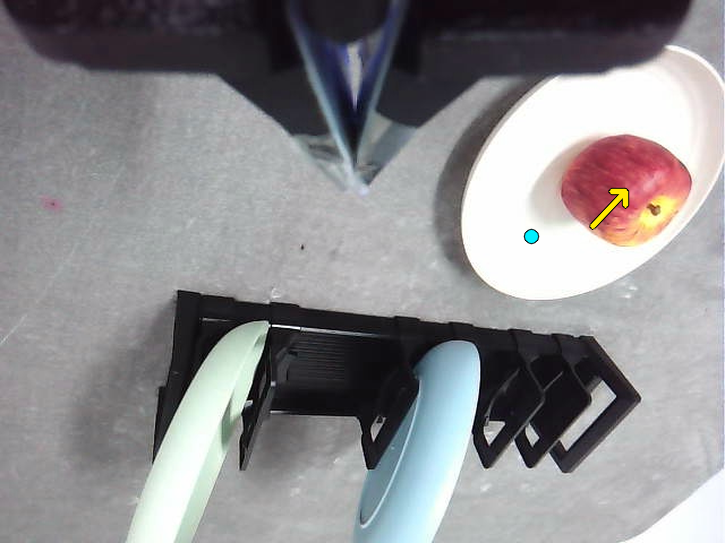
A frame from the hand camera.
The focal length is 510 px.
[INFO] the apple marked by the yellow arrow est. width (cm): 7.4
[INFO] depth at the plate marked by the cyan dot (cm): 41.1
